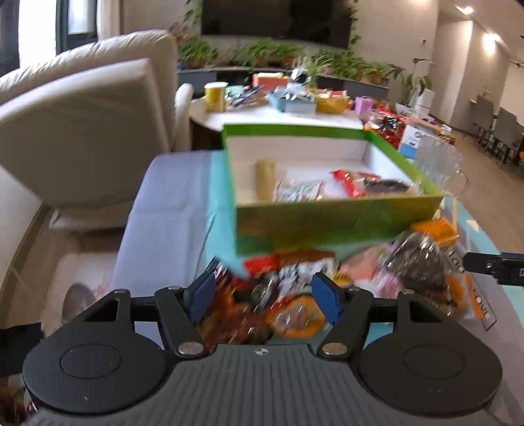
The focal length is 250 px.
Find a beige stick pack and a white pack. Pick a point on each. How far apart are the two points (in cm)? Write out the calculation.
Beige stick pack: at (265, 177), depth ≈ 34.2 cm
White pack: at (298, 192), depth ≈ 29.9 cm
Gap across the image ≈ 4.7 cm
Depth gap = 34.2 - 29.9 = 4.3 cm
Distance = sqrt(gap across the image^2 + depth gap^2) = sqrt(4.7^2 + 4.3^2) = 6.4 cm
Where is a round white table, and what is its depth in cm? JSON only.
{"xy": [278, 115], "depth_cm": 88.2}
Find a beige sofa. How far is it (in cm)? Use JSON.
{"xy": [82, 131], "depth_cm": 41.9}
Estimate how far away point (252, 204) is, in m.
0.210
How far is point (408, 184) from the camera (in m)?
0.298
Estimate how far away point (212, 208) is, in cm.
30.8
